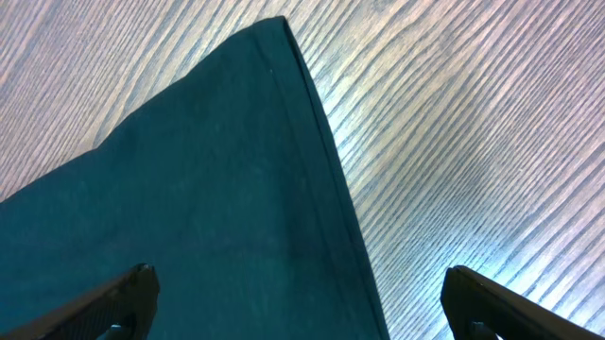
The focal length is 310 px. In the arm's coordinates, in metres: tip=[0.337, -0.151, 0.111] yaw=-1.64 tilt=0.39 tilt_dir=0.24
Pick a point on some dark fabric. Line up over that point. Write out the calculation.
Dark fabric: at (204, 196)
Spot straight below the gripper: (321, 209)
Gap right in the picture ≈ -0.085 m
Gap up in the picture ≈ 0.007 m
Picture right, in the arm's axes = (cos(yaw), sin(yaw)) = (cos(-1.64), sin(-1.64)) = (-0.069, -0.998)
Picture up, in the arm's axes = (-sin(yaw), cos(yaw)) = (0.998, -0.069)
Move = gap right * picture right + gap up * picture up = -0.085 * (-0.069, -0.998) + 0.007 * (0.998, -0.069) = (0.013, 0.084) m
Target = tip + move = (0.337, -0.151) + (0.013, 0.084) = (0.350, -0.067) m
Length of the move = sqrt(0.013^2 + 0.084^2) = 0.085 m
Lined up already (within 0.02 m)? 0.085 >= 0.02, so no
